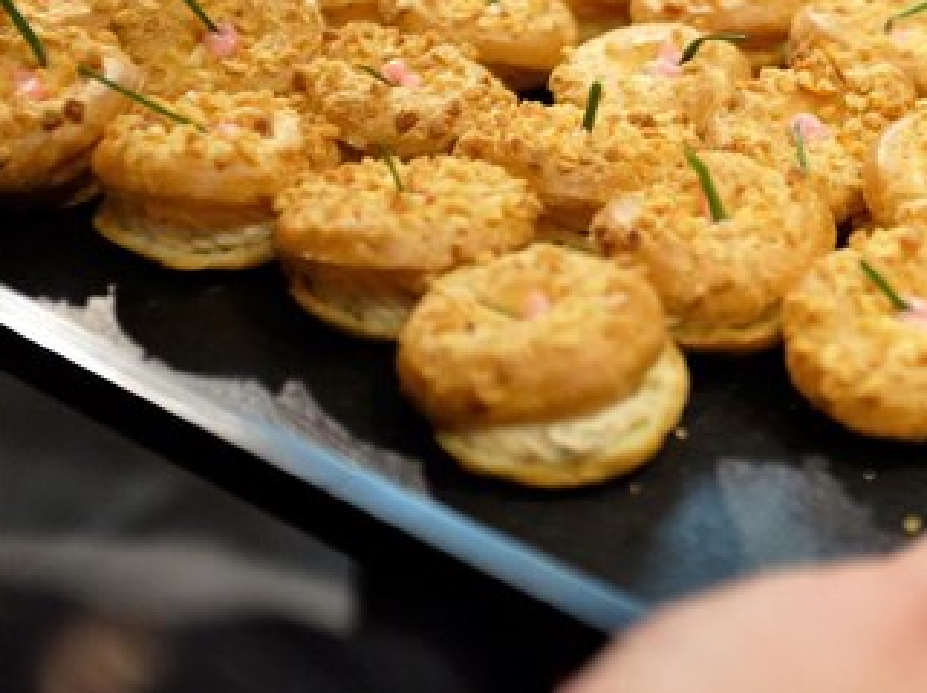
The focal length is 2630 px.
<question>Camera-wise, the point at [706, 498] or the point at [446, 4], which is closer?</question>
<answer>point at [706, 498]</answer>
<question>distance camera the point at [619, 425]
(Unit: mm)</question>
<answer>467</answer>
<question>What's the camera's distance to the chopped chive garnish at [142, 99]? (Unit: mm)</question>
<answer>522</answer>
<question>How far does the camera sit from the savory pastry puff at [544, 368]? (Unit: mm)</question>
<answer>462</answer>
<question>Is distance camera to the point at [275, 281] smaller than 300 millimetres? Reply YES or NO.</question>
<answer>NO.</answer>
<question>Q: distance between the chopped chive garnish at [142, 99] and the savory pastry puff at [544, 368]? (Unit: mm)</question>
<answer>115</answer>
